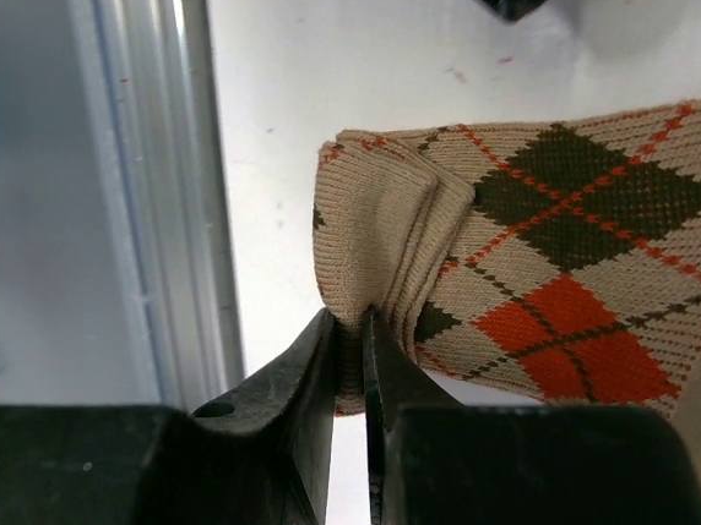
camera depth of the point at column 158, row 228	25.3 cm.
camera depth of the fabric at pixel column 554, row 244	11.9 cm.
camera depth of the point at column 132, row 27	21.9 cm.
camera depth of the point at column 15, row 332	48.5 cm.
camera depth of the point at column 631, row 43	10.5 cm.
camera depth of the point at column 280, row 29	16.9 cm.
